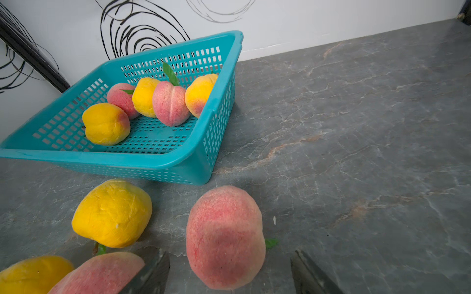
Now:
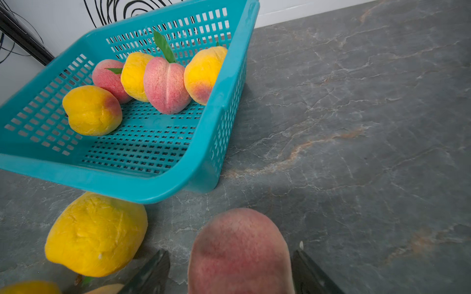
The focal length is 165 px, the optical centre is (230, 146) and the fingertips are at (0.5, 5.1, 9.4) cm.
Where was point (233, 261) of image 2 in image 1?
[218, 210]
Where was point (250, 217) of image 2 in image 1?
[232, 187]
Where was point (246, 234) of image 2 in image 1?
[228, 194]
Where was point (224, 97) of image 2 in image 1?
[214, 104]
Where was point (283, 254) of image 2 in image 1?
[254, 210]
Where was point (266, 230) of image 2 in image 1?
[242, 194]
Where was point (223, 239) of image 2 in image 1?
[212, 199]
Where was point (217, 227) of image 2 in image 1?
[208, 193]
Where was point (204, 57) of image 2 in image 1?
[202, 82]
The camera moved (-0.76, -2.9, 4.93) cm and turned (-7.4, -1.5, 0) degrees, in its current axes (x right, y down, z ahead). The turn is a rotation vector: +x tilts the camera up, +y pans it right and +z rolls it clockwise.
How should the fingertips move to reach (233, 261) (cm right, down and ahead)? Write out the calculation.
Match in image 1: (218, 210)
Lens distortion: small
Without the rotation = (218, 210) rotated by (7.4, 1.5, 0) degrees = (223, 186)
Shift in y = 186 − 261 = -75 px
Pixels from centre = 186 − 146 = 40 px
Depth = (focal length × move down − pixels from centre × move ahead) / shift = (165 × (-2.9) − 40 × 4.93) / (-75) = (-478.5 − 197.2) / (-75) = -675.7 / (-75) = 9.0 cm
Right of the camera ≈ 0.2 cm
Down from the camera ≈ 5.9 cm
From the fingertips = (right, down, depth) − fingertips = (0.2, 5.9, 9.0) − (0.5, 5.1, 9.4) = (-0.3, 0.8, -0.4) cm
Would closing now pinch that exact spot? yes
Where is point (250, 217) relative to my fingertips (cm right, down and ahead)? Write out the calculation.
Match in image 1: (232, 187)
Lens distortion: small
Without the rotation = (232, 187) rotated by (7.4, 1.5, 0) degrees = (236, 165)
Shift in y = 165 − 217 = -52 px
Pixels from centre = 165 − 146 = 19 px
Depth = (focal length × move down − pixels from centre × move ahead) / shift = (165 × (-2.9) − 19 × 4.93) / (-52) = (-478.5 − 93.67) / (-52) = -572.17 / (-52) = 11.0 cm
Right of the camera ≈ 1.3 cm
Down from the camera ≈ 4.4 cm
From the fingertips = (right, down, depth) − fingertips = (1.3, 4.4, 11.0) − (0.5, 5.1, 9.4) = (0.8, -0.7, 1.6) cm
Would closing now pinch that exact spot? no
